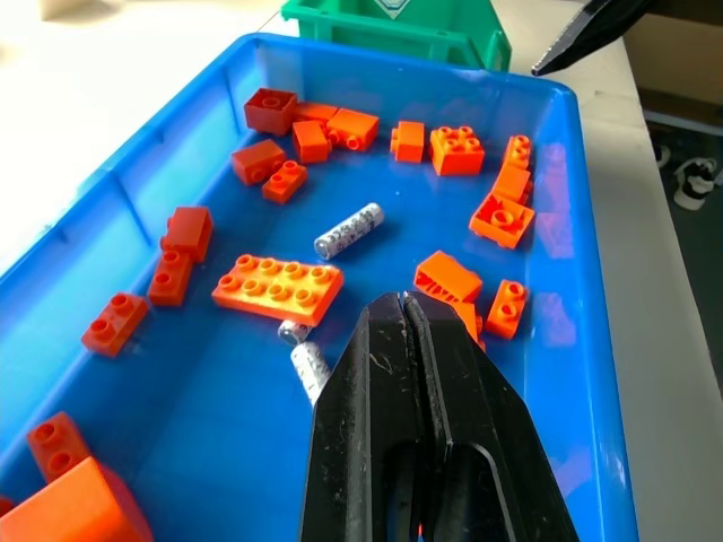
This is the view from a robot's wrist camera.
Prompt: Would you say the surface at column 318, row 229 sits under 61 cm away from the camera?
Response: yes

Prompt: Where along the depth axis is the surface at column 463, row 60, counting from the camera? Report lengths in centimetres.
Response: 29.6

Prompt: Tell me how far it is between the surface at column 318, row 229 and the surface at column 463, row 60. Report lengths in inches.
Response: 6.1

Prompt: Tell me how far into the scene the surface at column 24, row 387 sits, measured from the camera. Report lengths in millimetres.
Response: 180

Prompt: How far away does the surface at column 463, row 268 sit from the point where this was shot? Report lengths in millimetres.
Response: 227

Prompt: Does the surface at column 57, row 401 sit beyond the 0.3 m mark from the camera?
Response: no

